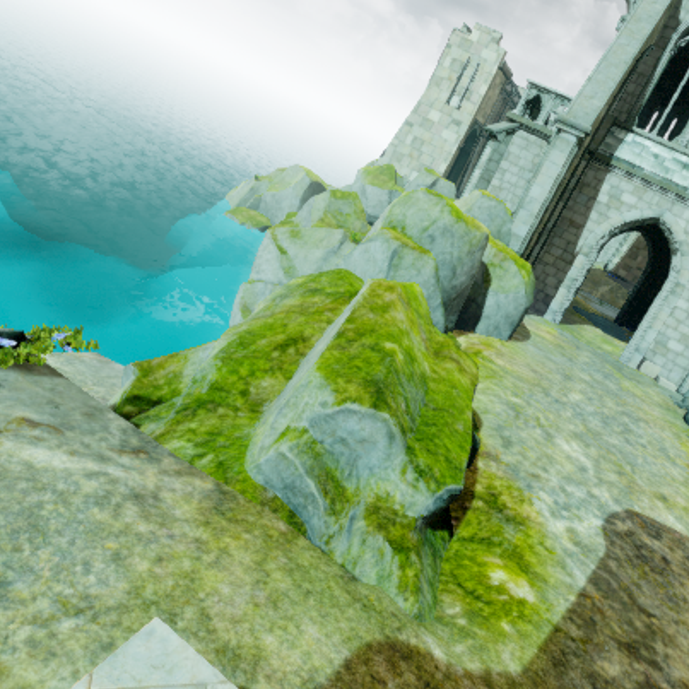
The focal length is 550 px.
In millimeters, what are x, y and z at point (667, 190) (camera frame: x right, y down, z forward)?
(10551, -5022, 16215)

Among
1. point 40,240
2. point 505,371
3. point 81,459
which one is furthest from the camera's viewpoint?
point 40,240

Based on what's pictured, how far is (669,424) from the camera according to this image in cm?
1304

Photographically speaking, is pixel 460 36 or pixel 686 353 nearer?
pixel 686 353

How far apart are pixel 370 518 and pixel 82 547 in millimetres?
2213

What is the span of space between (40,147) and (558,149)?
77.6 m

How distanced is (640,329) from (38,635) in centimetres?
1859

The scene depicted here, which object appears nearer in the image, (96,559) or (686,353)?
(96,559)

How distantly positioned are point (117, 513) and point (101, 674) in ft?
4.06

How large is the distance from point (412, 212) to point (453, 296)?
201 cm

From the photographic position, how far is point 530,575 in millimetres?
5726

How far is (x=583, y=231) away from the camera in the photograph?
17.7m

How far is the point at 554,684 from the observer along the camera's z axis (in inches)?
179

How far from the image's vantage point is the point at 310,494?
5.17 metres

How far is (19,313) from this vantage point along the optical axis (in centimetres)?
2343

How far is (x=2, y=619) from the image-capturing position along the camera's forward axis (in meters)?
3.26

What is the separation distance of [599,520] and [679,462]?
4.95 meters

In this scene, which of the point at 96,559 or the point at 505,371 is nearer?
the point at 96,559

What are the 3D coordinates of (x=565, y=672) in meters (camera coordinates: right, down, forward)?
(1.87, 2.70, 4.70)

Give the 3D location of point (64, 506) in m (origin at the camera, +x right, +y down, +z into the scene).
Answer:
(-1.81, 1.03, 4.02)

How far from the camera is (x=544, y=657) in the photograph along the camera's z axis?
4772 mm

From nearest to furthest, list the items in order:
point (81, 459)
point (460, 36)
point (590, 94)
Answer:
point (81, 459) < point (590, 94) < point (460, 36)

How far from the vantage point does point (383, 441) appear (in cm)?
523
